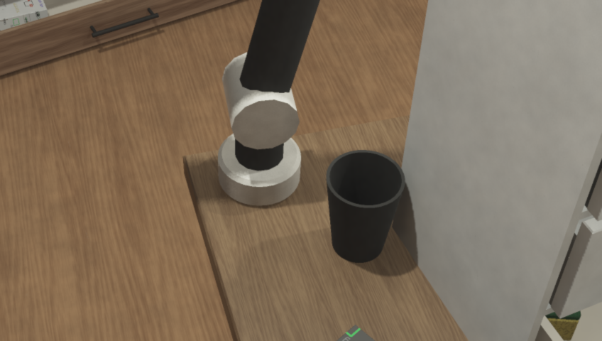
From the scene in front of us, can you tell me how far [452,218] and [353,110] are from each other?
1444mm

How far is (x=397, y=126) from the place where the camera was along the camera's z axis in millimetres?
1064

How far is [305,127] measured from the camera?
2.230m

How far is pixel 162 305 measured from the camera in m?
1.888

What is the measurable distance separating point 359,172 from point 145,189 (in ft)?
4.010

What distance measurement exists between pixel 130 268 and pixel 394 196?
1127 mm

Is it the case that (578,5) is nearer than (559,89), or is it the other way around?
(578,5)

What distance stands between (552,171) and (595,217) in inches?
1.64

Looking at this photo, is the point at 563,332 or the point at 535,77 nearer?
the point at 535,77

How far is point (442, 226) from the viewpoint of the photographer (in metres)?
0.863

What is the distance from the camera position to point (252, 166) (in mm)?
961

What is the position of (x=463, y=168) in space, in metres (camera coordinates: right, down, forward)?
(0.129, -0.001, 0.798)

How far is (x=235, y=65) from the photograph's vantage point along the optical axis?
3.032 feet

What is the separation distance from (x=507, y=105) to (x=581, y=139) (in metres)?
0.081

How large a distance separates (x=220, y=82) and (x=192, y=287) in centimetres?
58.6

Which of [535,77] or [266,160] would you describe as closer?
[535,77]

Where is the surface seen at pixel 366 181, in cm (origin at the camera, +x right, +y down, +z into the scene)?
(6.1, 1.0, 93.1)

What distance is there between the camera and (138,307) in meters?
1.881

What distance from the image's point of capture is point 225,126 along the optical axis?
2222mm

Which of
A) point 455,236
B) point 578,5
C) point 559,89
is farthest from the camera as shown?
point 455,236

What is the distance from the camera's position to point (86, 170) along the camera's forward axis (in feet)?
6.946

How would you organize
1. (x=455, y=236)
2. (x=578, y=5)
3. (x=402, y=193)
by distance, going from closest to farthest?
(x=578, y=5) → (x=455, y=236) → (x=402, y=193)

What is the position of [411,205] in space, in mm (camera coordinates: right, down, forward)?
(100, 32, 911)
